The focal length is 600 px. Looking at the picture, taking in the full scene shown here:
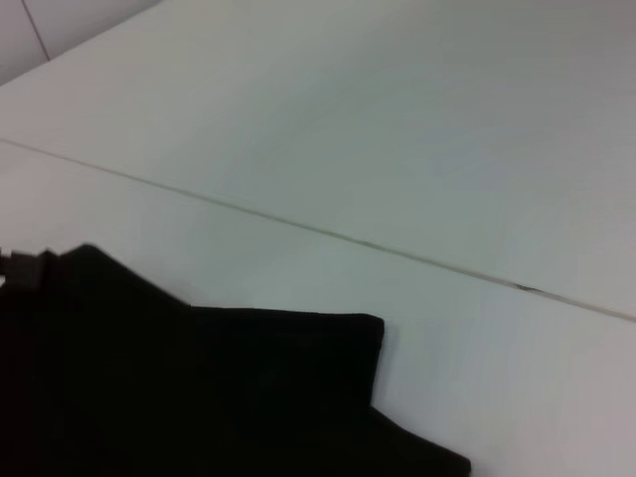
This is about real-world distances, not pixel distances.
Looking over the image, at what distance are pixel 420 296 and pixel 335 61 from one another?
1.267 feet

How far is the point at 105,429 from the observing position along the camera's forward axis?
31.2 centimetres

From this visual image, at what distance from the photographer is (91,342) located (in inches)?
14.34

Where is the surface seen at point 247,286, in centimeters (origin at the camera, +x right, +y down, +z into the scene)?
(-5.1, 3.1, 40.0)

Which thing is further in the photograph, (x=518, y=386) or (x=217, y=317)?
(x=217, y=317)

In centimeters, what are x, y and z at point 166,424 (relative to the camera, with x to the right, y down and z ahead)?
(-8.1, 9.5, 31.1)

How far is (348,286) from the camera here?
386mm

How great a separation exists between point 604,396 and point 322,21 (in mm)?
611

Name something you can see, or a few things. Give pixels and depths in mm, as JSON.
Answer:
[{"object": "shirt", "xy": [200, 389], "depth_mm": 329}]

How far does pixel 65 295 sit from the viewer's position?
1.296ft

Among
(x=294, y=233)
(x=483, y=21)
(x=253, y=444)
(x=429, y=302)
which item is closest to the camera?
(x=253, y=444)

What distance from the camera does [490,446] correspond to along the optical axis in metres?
0.287

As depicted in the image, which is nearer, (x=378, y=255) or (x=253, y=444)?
(x=253, y=444)

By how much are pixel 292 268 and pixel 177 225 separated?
11.5 cm

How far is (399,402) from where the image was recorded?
31.3 cm

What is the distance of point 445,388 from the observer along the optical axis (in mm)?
316

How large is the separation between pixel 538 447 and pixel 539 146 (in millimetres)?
271

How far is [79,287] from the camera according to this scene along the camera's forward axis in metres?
0.398
